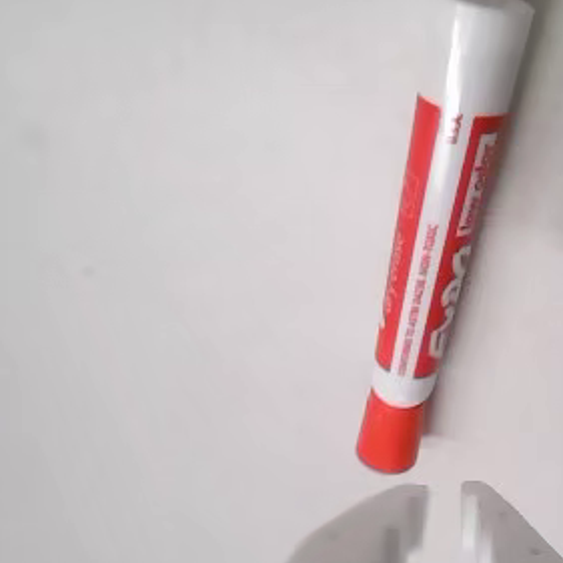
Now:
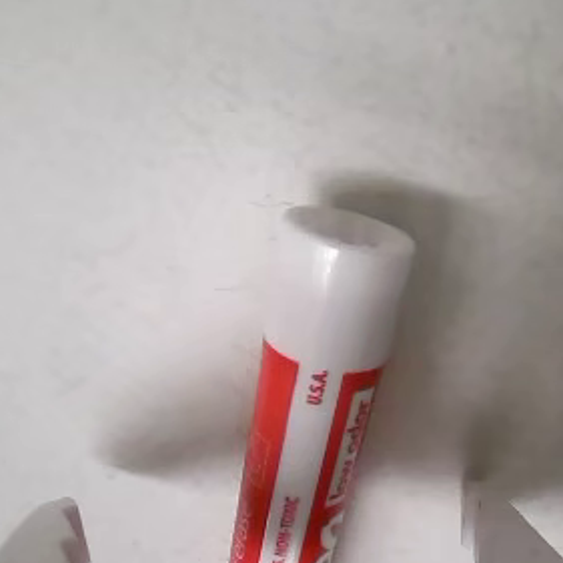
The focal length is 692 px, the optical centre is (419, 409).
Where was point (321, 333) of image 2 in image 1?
[459, 83]
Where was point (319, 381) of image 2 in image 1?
[456, 123]
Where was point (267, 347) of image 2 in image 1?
[419, 99]
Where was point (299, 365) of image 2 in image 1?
[441, 110]
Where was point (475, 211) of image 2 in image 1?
out of view
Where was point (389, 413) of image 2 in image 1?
[510, 169]
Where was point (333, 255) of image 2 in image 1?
[469, 15]
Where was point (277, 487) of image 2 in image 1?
[422, 217]
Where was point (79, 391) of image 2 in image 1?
[277, 155]
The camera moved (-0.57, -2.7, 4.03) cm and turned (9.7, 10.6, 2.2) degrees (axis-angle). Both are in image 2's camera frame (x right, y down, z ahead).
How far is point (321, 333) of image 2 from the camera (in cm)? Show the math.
In image 1: (459, 83)
Lens distortion: small
With the camera's turn undone = (459, 83) rotated by (-9.7, -10.6, -2.2) degrees = (322, 216)
Disparity in y = 216 - 333 = -117 px
Pixels from centre = 216 - 409 = -193 px
Depth = (focal length * move down - pixels from centre * move ahead) / disparity = (692 * (-2.7) - (-193) * 4.03) / (-117) = (-1868.4 - (-777.79)) / (-117) = -1090.61 / (-117) = 9.3 cm
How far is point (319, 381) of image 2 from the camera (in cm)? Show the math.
In image 1: (456, 123)
Lens distortion: small
With the camera's turn undone = (456, 123) rotated by (-9.7, -10.6, -2.2) degrees = (320, 252)
Disparity in y = 252 - 381 = -129 px
Pixels from centre = 252 - 409 = -157 px
Depth = (focal length * move down - pixels from centre * move ahead) / disparity = (692 * (-2.7) - (-157) * 4.03) / (-129) = (-1868.4 - (-632.71)) / (-129) = -1235.69 / (-129) = 9.6 cm
